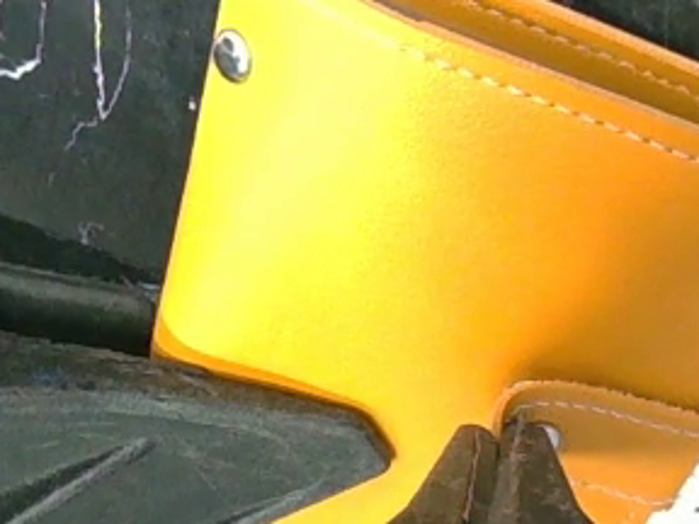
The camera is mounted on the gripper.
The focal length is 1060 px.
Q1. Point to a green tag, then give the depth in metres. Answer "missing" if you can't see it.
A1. missing

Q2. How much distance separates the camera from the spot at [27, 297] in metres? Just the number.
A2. 0.170

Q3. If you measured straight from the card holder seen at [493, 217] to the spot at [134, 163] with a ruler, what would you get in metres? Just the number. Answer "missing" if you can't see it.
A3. 0.103

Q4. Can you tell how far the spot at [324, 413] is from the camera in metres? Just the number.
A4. 0.162

